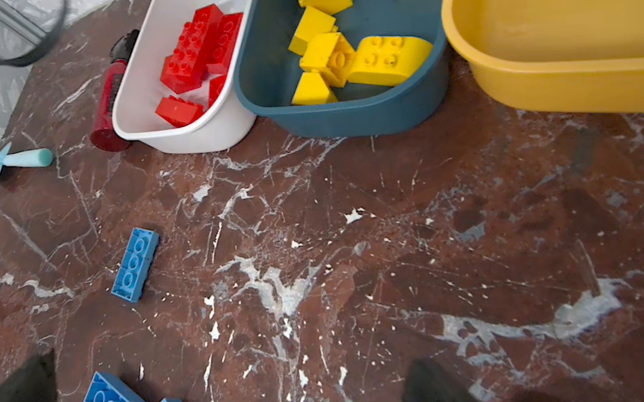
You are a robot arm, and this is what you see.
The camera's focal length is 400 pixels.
Give the depth of the point at column 223, row 79 relative to the camera. (in centimetres) Leave out the unit.
=> 39.4
Depth to the point at column 569, row 360, please. (in centimetres) Leave out the unit.
=> 25.2
Depth reading at the point at column 299, row 196? (in centimetres) Leave out the unit.
=> 34.4
depth of the point at column 519, row 349
(in centimetres) Leave out the unit.
=> 26.1
How much more distant than the point at column 499, row 238 is the point at column 169, row 325? (in centimetres) Leave out the unit.
=> 7.4
Tell me how far into the scene the point at column 42, row 307 sits, measured from the camera. (in centimetres) Leave out the unit.
=> 43.7
